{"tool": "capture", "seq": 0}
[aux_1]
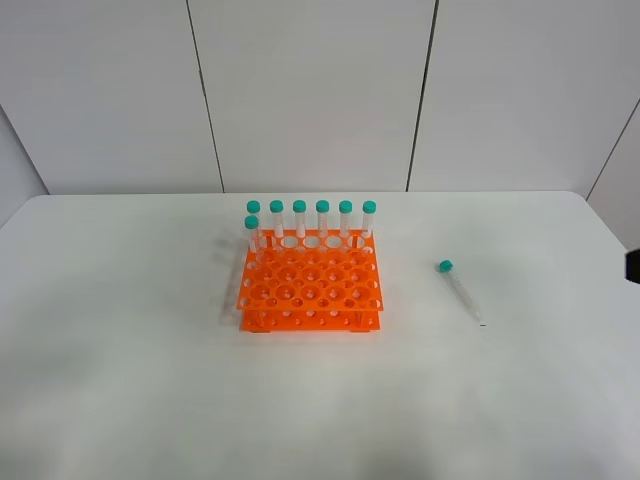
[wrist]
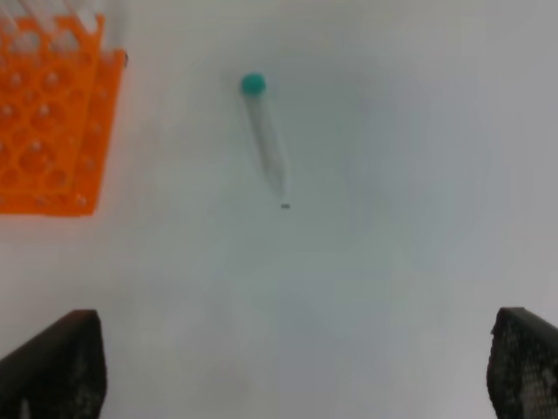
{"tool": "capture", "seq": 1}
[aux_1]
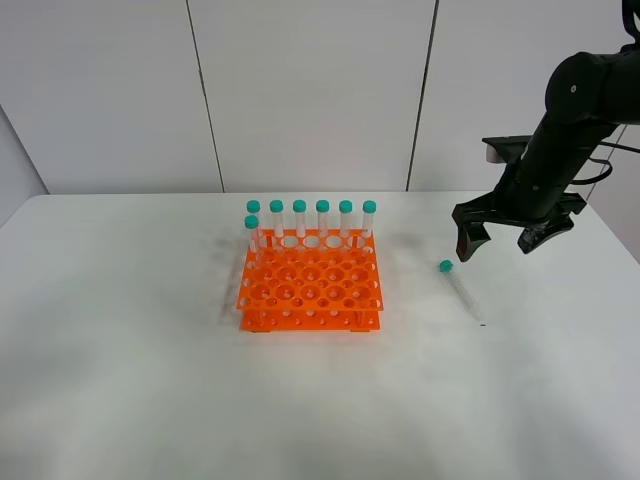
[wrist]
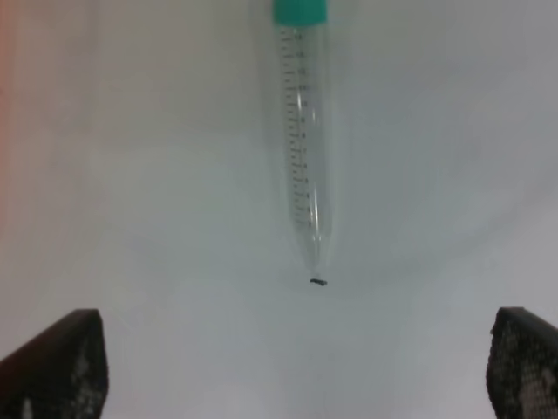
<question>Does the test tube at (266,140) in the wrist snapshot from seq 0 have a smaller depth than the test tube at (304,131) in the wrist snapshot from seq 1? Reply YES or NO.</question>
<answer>NO</answer>
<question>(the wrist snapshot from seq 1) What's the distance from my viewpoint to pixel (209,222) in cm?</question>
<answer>24.8 cm</answer>
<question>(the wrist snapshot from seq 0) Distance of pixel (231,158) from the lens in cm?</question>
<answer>46.0 cm</answer>
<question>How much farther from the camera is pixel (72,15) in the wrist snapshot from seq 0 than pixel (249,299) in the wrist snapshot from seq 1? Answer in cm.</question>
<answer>18.9 cm</answer>
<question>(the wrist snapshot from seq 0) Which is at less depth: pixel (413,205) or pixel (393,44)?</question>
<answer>pixel (413,205)</answer>
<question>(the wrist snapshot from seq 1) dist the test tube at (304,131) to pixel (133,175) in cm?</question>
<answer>8.2 cm</answer>
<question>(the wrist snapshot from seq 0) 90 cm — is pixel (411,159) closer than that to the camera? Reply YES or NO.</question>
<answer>YES</answer>
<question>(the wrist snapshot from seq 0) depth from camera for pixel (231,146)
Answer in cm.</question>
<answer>46.5 cm</answer>
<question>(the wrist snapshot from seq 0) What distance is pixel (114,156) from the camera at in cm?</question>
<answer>47.3 cm</answer>
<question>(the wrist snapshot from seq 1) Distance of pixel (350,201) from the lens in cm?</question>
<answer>24.2 cm</answer>
